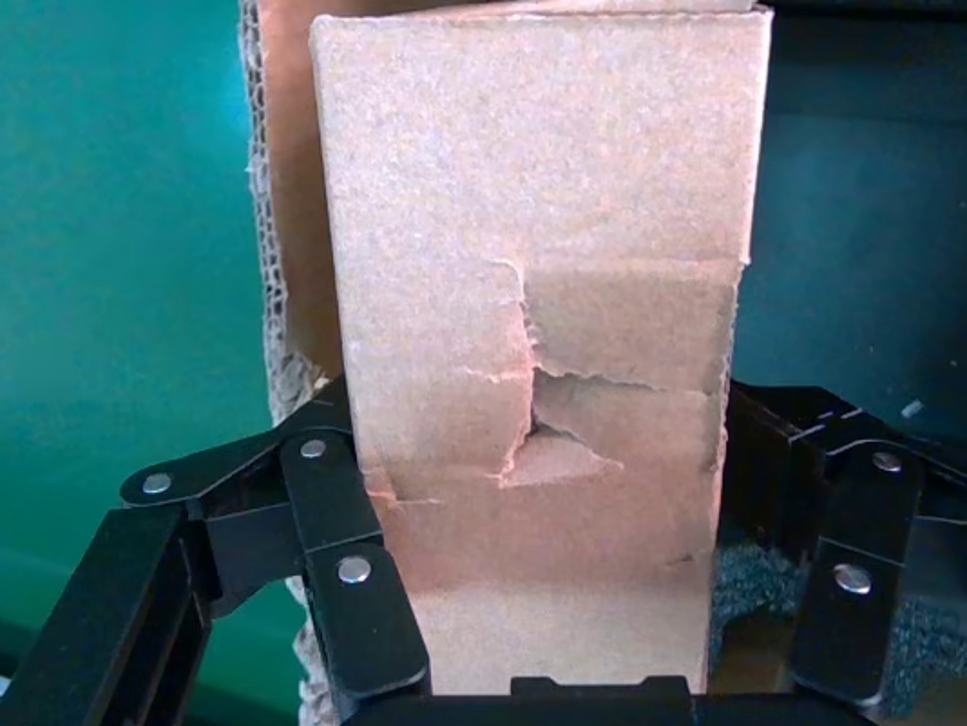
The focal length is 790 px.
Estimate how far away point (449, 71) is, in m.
0.10
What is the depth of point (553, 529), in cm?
12.7
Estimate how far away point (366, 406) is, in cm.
12.0
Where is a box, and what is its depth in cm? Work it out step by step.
Location: (540, 243)
Opposite edges: (347, 370), (733, 333)
Size in the image = √((733 - 347)² + (370 - 333)²) = 388 px
Actual size ≈ 5.6 cm
Distance = focal length × actual size / size in the image = 790 × 5.6 / 388 = 11.4 cm
